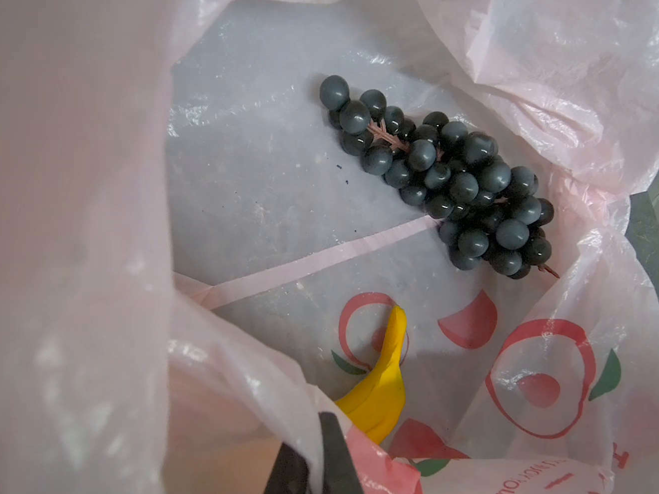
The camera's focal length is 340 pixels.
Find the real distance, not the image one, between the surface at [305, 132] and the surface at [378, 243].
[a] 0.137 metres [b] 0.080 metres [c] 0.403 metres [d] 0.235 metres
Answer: b
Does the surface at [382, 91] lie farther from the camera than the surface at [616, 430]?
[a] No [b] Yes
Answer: b
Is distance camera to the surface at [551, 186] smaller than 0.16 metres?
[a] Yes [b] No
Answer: b
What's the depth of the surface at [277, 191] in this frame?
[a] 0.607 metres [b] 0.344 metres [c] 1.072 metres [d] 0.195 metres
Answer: d
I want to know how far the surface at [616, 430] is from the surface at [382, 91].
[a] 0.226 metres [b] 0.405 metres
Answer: a
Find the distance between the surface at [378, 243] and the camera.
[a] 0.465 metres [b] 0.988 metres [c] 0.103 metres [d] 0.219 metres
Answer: d
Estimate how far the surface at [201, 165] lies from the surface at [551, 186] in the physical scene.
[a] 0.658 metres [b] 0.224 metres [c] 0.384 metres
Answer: b
